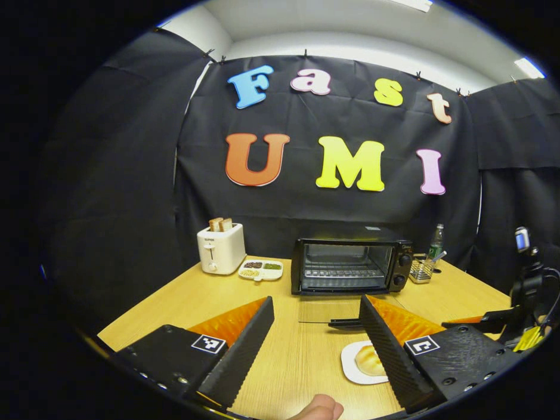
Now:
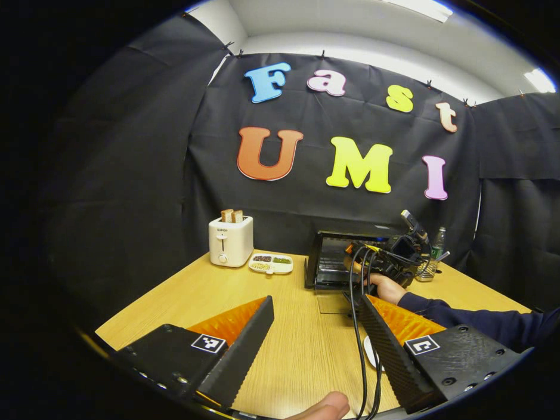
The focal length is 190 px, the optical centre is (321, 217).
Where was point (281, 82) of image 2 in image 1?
[265, 85]
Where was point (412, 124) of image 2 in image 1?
[404, 118]
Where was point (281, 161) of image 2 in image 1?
[269, 165]
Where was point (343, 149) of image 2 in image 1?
[332, 149]
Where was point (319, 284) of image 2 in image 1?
[305, 291]
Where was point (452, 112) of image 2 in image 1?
[445, 103]
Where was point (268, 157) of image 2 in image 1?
[256, 162]
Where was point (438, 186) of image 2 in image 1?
[434, 180]
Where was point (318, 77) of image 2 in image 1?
[302, 77]
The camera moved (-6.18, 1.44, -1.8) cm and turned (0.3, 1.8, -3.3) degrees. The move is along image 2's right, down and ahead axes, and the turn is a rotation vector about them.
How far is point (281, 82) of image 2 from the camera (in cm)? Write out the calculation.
In image 1: (265, 85)
Lens distortion: too large to triangulate
Depth ≈ 76.1 cm
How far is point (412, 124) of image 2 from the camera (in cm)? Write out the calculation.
In image 1: (404, 118)
Lens distortion: too large to triangulate
Depth ≈ 91.7 cm
